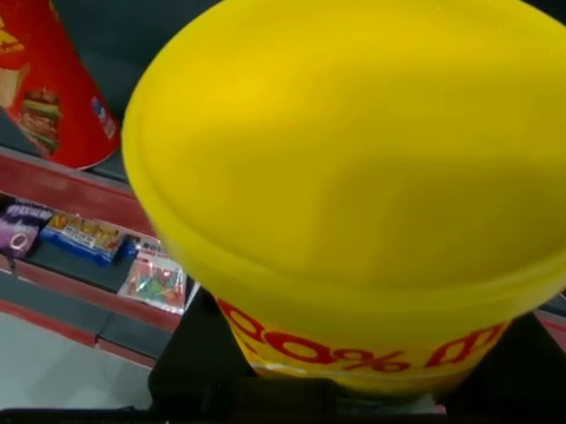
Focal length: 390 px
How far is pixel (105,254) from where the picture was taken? Roughly 732 mm.
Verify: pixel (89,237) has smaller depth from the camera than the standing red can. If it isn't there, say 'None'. No.
